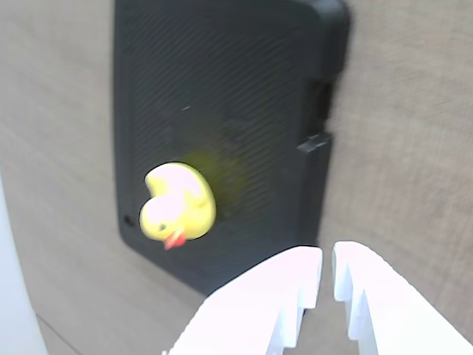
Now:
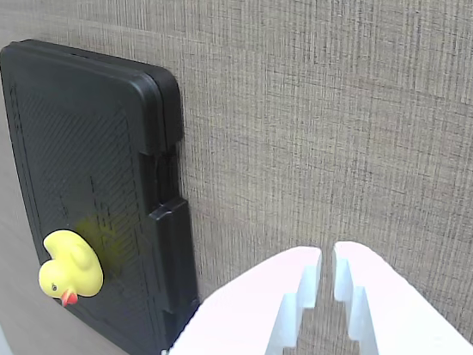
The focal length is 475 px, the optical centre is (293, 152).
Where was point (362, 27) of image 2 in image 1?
out of view
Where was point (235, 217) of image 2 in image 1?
[389, 153]
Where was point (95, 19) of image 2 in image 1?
out of view
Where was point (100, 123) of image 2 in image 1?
[256, 43]
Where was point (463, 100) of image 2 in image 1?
out of view
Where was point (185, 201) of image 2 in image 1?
[331, 135]
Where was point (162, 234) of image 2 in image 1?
[309, 168]
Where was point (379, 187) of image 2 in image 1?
out of view
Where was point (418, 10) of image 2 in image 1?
out of view
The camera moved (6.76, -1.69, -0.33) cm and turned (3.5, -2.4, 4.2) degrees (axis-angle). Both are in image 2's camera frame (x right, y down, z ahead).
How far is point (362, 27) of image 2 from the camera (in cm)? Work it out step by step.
In image 1: out of view, so can't triangulate
Depth by eye ≈ 13.3 cm
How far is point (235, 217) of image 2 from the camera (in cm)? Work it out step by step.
In image 1: (389, 153)
Lens distortion: small
With the camera's turn undone = (389, 153) rotated by (-3.5, 2.4, -4.2) degrees = (411, 174)
Shift in x = 411 - 235 = 176 px
Pixels from centre = 411 - 293 = 118 px
Depth = (focal length × move right - pixels from centre × move ahead) / shift = (475 × 6.76 - 118 × (-0.33)) / 176 = (3211 - (-38.94)) / 176 = 3249.94 / 176 = 18.5 cm
